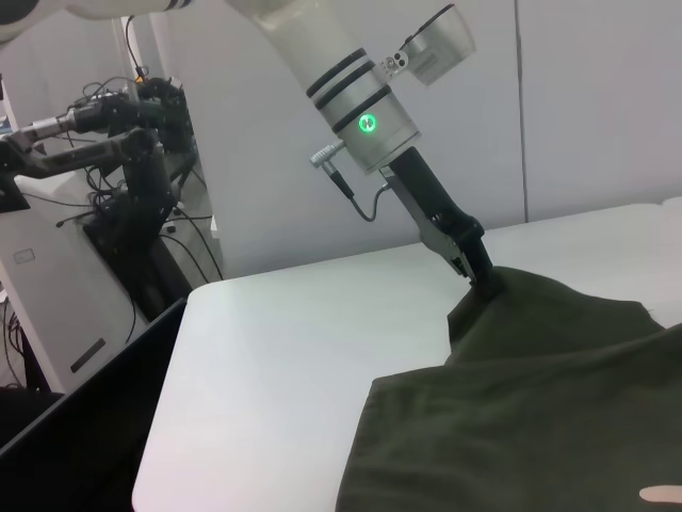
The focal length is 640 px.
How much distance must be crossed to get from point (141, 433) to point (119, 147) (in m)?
0.95

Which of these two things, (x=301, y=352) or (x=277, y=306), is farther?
(x=277, y=306)

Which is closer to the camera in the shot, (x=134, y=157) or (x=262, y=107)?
(x=262, y=107)

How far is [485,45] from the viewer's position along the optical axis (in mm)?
771

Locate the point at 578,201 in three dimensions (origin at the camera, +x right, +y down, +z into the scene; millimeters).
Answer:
(303, -76, 852)

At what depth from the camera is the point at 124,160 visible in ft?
4.93

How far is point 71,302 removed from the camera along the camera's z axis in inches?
68.98

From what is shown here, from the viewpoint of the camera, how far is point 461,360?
53.2cm

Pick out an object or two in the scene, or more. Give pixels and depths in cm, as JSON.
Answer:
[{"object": "dark bin", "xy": [75, 428], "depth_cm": 60.4}]

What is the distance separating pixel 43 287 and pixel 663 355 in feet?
5.24

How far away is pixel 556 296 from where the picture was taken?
568 mm

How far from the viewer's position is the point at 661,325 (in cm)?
53.0

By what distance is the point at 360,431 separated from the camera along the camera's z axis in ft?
1.52

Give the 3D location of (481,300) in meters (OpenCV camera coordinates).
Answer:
(0.119, 0.037, 0.573)

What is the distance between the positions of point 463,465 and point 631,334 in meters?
0.20

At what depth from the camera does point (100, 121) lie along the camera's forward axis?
1527 millimetres

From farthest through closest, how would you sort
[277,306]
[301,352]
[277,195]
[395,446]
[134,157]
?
[134,157] > [277,195] > [277,306] > [301,352] > [395,446]

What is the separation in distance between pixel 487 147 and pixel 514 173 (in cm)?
5.1
